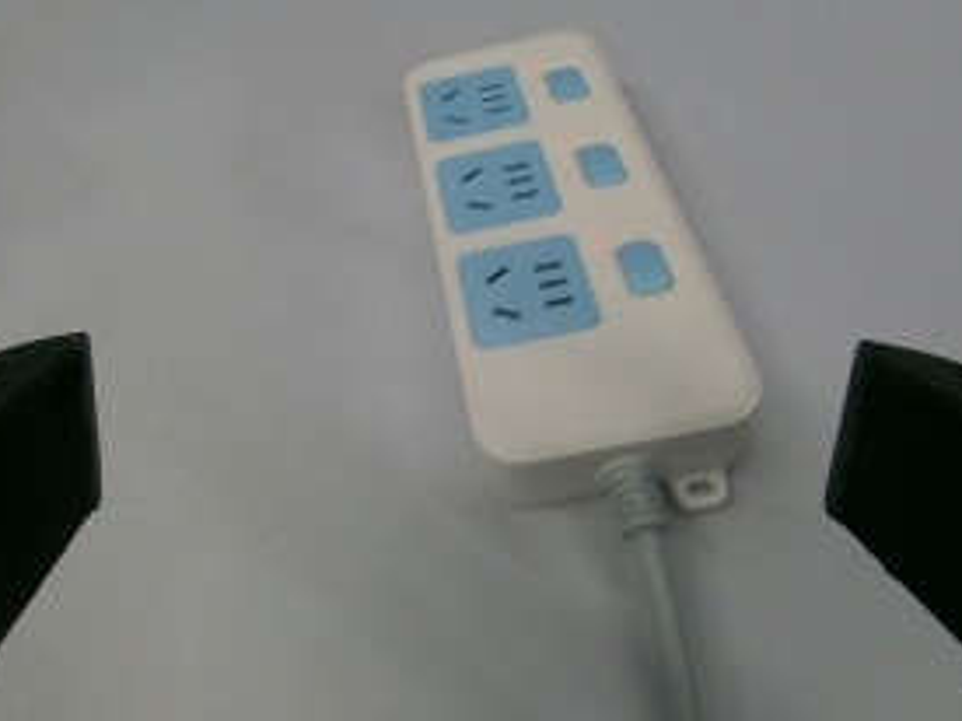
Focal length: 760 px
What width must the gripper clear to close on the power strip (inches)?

roughly 2.7 inches

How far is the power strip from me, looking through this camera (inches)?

roughly 7.6 inches

